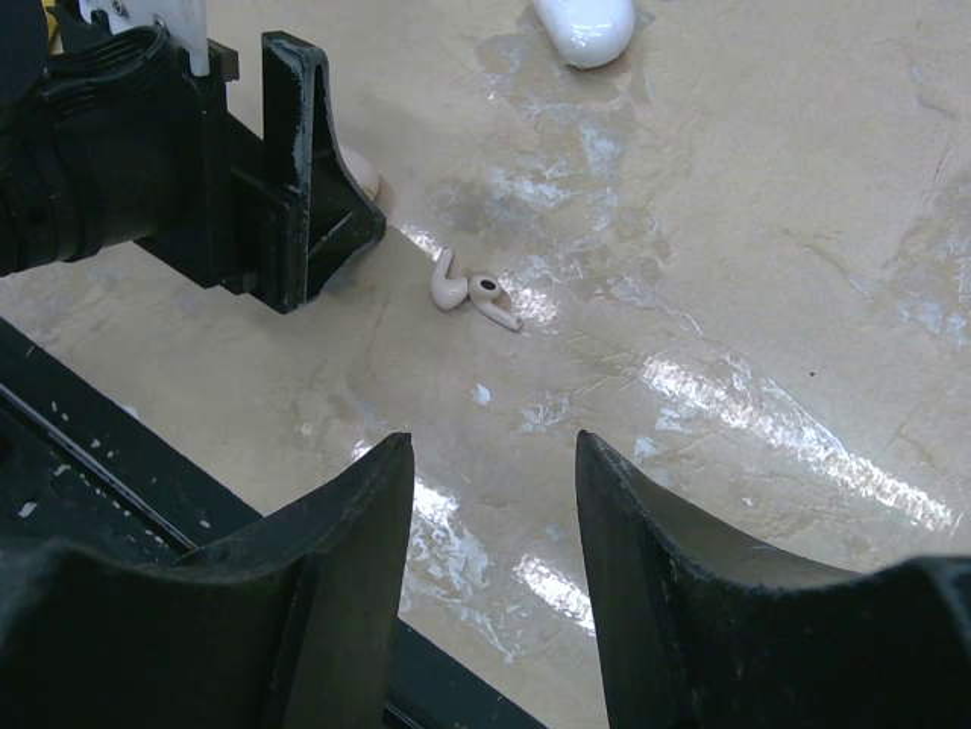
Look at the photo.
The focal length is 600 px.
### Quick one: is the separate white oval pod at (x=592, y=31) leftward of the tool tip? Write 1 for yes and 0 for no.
0

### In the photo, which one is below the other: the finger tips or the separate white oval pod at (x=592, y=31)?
the finger tips

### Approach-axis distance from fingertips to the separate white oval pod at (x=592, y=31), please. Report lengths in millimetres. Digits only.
217

